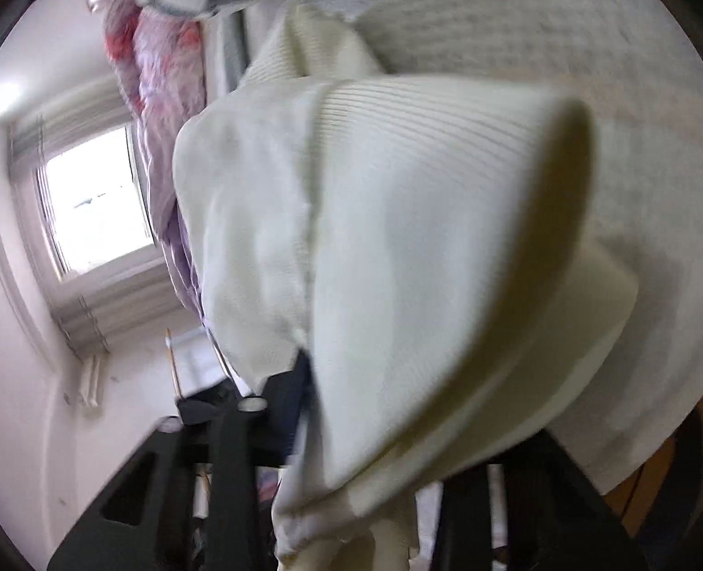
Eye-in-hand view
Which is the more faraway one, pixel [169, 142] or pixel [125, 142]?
Pixel [125, 142].

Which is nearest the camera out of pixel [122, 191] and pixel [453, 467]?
Pixel [453, 467].

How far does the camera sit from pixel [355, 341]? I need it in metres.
~0.076 m.

